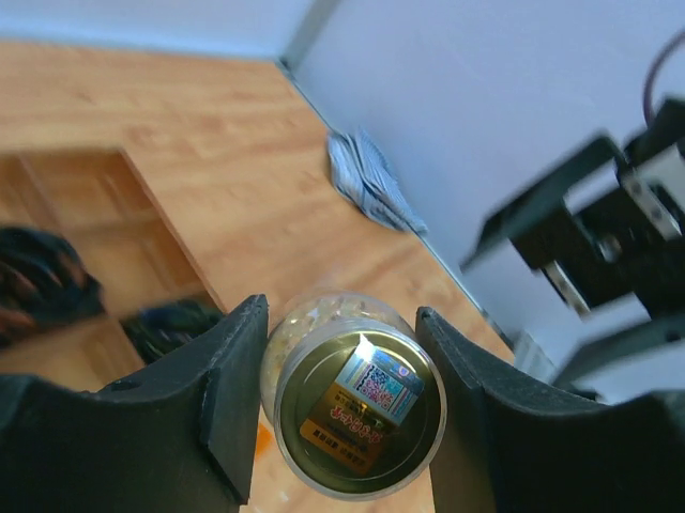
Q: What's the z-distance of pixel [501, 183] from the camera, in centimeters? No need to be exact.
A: 74
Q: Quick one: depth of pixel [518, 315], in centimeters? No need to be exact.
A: 80
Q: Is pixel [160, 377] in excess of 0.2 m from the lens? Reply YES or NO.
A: NO
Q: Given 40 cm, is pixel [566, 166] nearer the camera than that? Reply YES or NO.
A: YES
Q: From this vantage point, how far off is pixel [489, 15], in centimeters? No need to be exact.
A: 67
